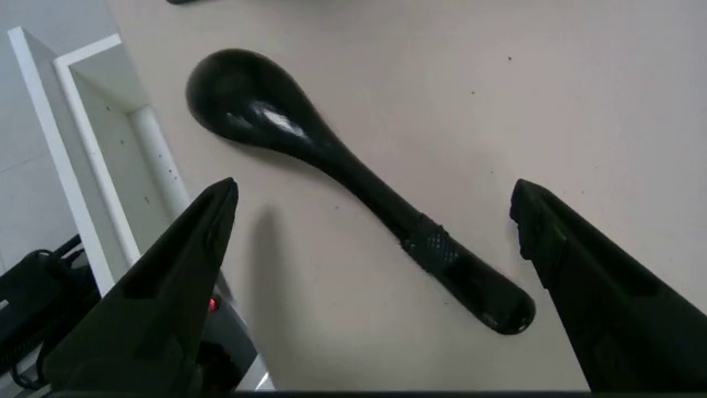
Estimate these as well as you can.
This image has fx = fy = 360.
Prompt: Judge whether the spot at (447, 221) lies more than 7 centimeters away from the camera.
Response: Yes

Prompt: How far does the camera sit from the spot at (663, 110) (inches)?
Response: 5.9 inches

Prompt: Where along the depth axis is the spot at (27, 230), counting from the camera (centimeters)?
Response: 95.6 centimeters

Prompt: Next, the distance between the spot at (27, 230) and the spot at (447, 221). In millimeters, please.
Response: 1225 millimeters

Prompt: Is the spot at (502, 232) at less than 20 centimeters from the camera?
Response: Yes

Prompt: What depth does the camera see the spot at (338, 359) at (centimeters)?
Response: 12.7 centimeters

